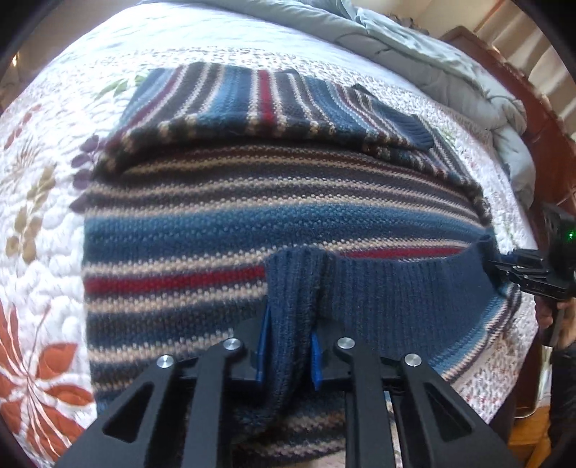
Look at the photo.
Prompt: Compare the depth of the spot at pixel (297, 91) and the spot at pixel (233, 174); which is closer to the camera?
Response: The spot at pixel (233, 174)

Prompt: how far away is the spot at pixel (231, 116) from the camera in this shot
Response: Approx. 0.153 metres

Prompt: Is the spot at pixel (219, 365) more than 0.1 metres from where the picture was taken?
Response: No

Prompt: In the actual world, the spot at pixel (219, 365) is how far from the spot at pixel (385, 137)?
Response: Approx. 0.252 metres

